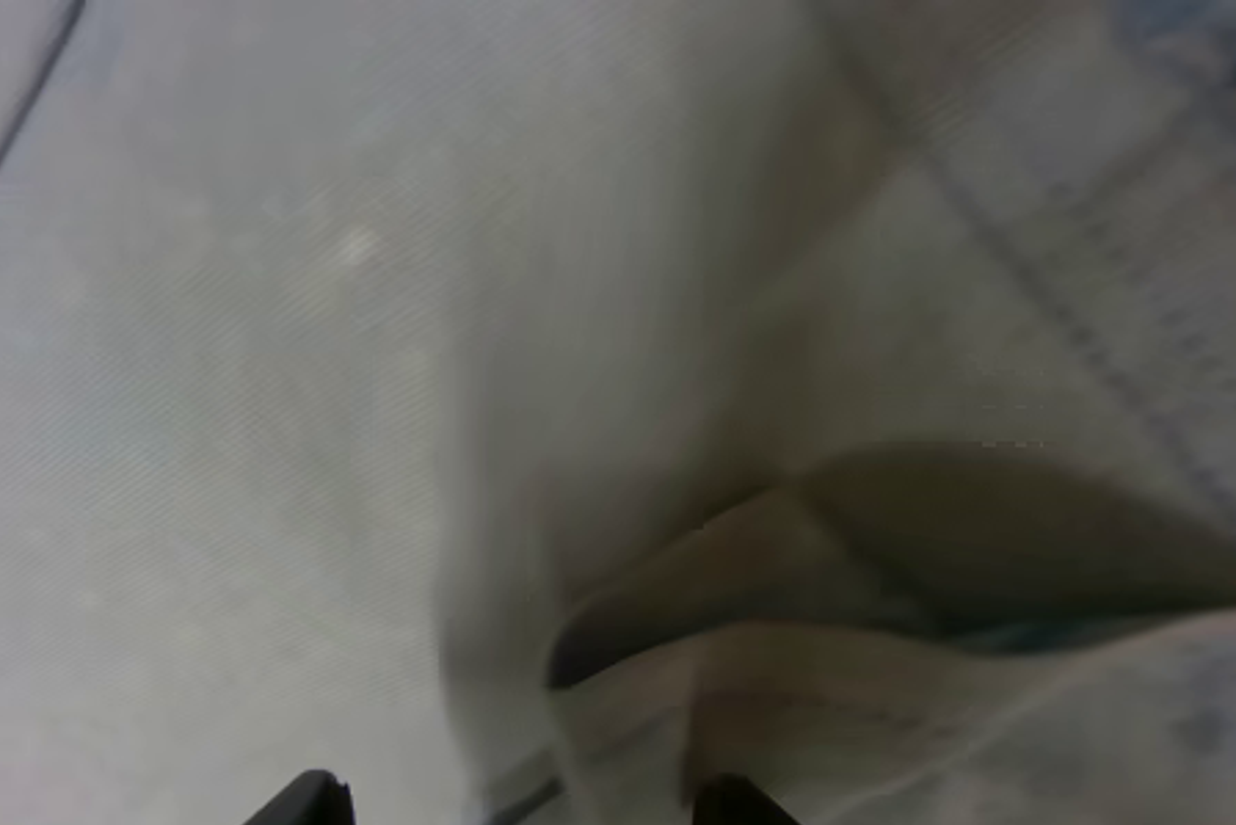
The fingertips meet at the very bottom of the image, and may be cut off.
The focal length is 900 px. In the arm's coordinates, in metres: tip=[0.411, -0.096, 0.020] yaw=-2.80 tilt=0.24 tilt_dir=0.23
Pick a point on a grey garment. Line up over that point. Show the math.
Grey garment: pixel (431, 280)
Where the gripper would land: (561, 694)
Gap right in the picture ≈ -0.018 m
Gap up in the picture ≈ 0.051 m
Picture right, in the arm's axes = (cos(yaw), sin(yaw)) = (cos(-2.80), sin(-2.80)) = (-0.942, -0.335)
Picture up, in the arm's axes = (-sin(yaw), cos(yaw)) = (0.335, -0.942)
Move = gap right * picture right + gap up * picture up = -0.018 * (-0.942, -0.335) + 0.051 * (0.335, -0.942) = (0.034, -0.042) m
Goal = tip + move = (0.411, -0.096) + (0.034, -0.042) = (0.445, -0.138) m
Distance to move = sqrt(0.034^2 + (-0.042)^2) = 0.054 m
Lined up before moving (within 0.02 m)? 0.054 >= 0.02, so no
